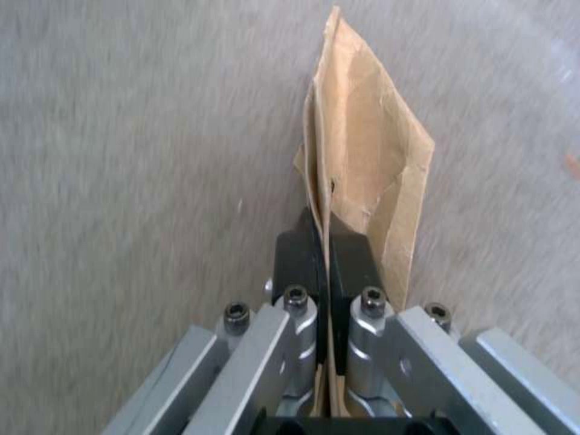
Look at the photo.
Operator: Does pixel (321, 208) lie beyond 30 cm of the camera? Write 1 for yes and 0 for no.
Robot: 0
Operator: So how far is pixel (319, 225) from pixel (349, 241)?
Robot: 1.5 cm
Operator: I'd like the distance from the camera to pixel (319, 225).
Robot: 12.6 cm
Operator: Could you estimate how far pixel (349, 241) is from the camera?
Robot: 11.8 cm
